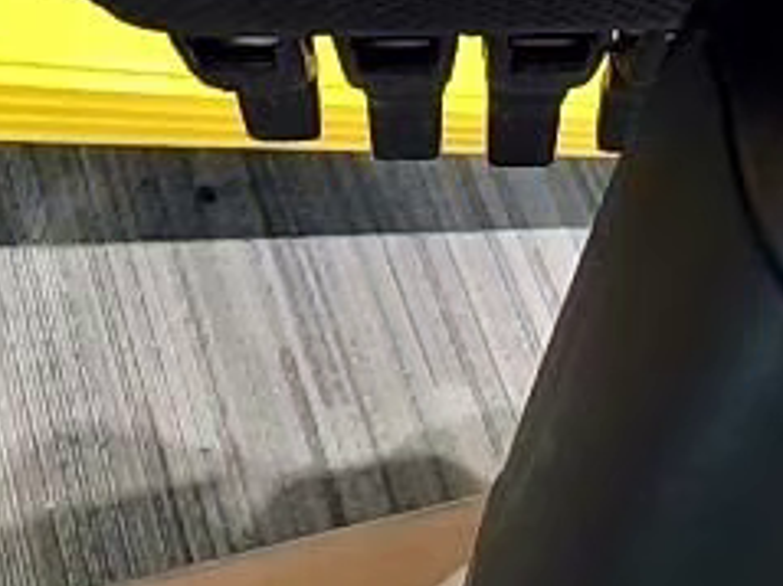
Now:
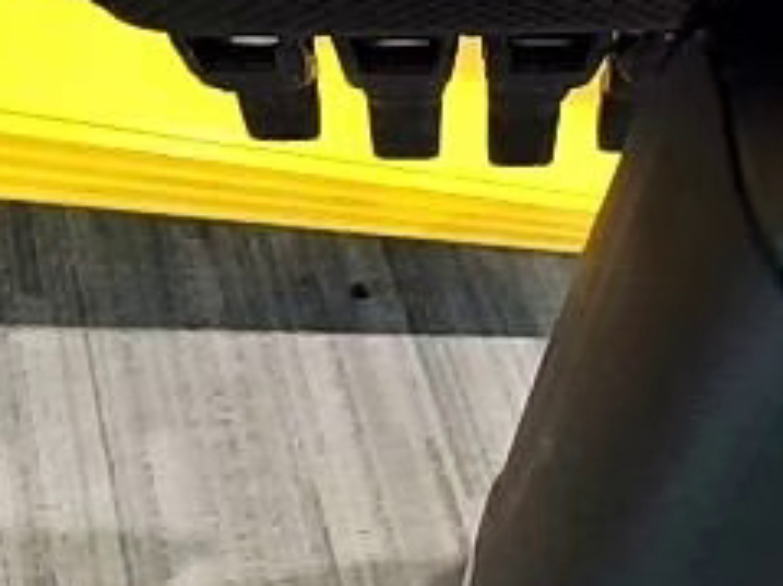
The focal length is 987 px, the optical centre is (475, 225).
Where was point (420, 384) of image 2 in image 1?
[275, 291]
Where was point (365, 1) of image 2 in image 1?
on the gripper
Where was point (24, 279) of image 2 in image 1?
out of view
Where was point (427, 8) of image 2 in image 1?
on the gripper
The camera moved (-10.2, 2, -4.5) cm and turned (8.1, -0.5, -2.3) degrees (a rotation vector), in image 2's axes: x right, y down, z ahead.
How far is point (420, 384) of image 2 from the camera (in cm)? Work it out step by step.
Match in image 1: (275, 291)
Lens distortion: small
Without the rotation = (275, 291) rotated by (-8.1, 0.5, 2.3) degrees = (275, 425)
Parallax in x = 275 − 420 = -145 px
Pixels from centre = 275 − 475 = -200 px
Depth = (focal length × move right − pixels from centre × move ahead) ÷ parallax = (987 × (-10.2) − (-200) × (-4.5)) ÷ (-145) = (-10067.4 − 900) ÷ (-145) = -10967.4 ÷ (-145) = 75.6 cm
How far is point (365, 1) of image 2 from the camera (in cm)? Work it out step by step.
Match in image 1: it moves with the camera, so can't triangulate
Estimated depth ≈ 8.4 cm
